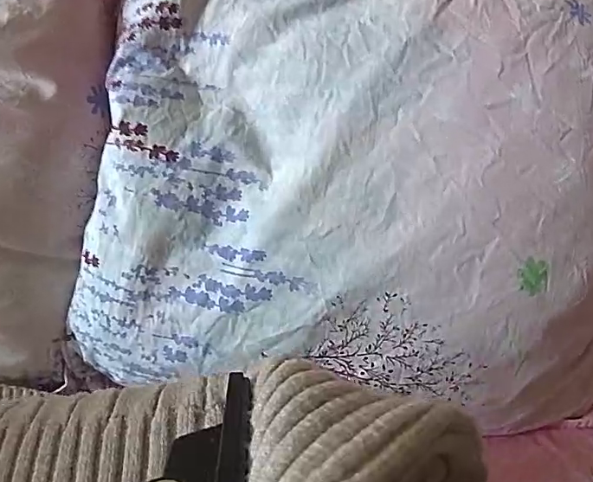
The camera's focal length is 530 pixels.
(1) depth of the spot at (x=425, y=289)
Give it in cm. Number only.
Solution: 31.8
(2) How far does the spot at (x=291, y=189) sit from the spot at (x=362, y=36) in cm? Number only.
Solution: 11.0
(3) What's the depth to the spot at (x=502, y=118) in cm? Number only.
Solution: 31.7
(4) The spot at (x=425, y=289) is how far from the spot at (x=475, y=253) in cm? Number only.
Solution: 3.8
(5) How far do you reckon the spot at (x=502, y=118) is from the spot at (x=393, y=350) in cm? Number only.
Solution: 16.2
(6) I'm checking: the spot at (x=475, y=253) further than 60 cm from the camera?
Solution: No.
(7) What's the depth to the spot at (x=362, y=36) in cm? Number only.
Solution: 32.5
